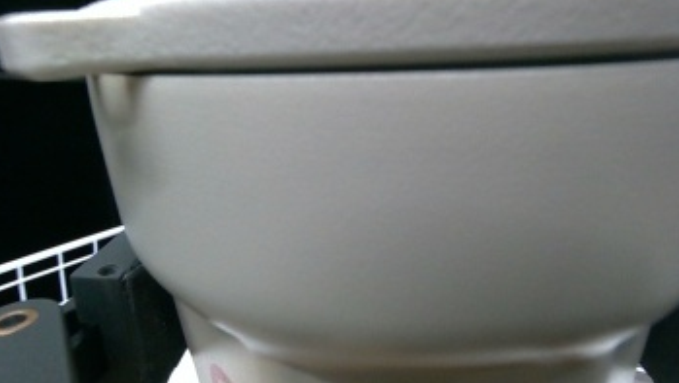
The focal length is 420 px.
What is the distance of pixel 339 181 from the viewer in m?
0.04

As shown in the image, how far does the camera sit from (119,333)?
0.226 feet

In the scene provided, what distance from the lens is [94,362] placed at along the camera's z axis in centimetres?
6.8

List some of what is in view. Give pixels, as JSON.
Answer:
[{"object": "canister", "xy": [434, 230]}]

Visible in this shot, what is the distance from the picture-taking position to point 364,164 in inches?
1.74

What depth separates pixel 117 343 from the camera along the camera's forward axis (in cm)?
6.9

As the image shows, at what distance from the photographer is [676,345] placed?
0.07m

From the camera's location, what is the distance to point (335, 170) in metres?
0.04
